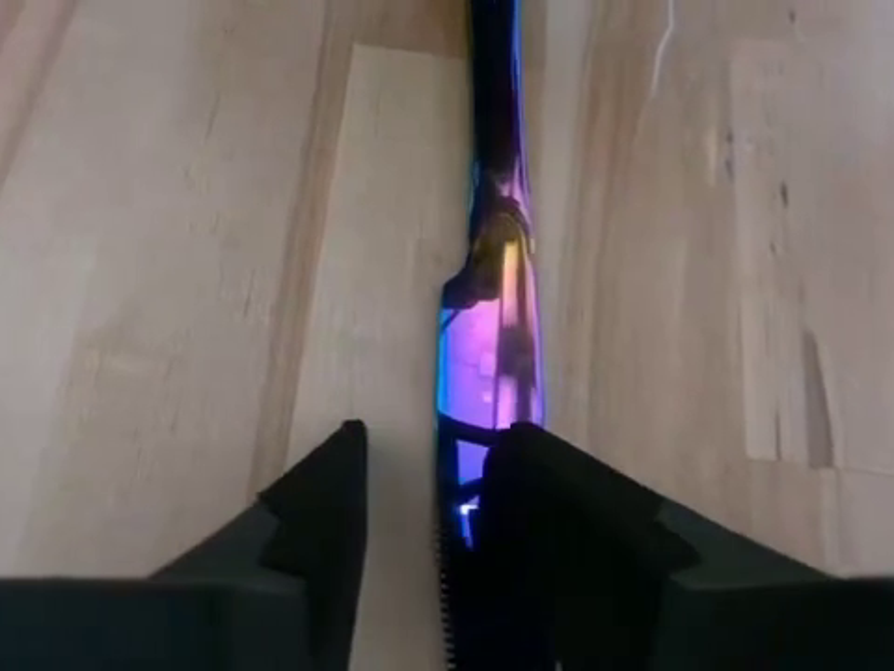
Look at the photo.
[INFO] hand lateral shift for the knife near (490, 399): Right 1 cm
